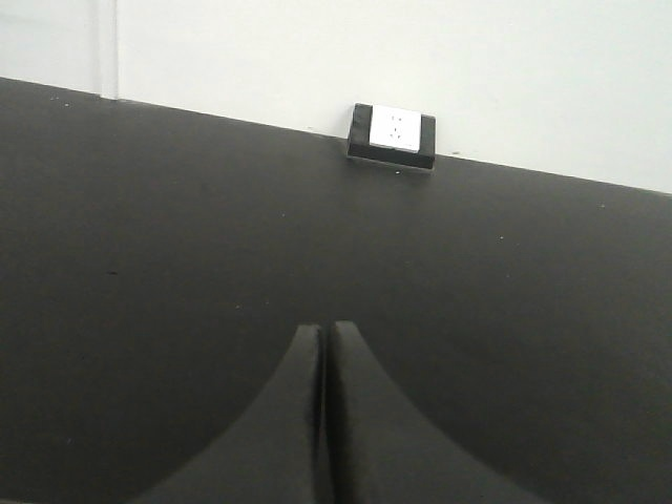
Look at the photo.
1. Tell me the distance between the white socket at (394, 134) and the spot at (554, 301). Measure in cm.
39.9 cm
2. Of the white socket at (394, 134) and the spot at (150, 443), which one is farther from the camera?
the white socket at (394, 134)
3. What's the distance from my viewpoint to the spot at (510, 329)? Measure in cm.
51.2 cm
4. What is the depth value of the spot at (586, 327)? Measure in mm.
539 mm
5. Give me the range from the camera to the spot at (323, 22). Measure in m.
0.845 m
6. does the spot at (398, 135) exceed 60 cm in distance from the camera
yes
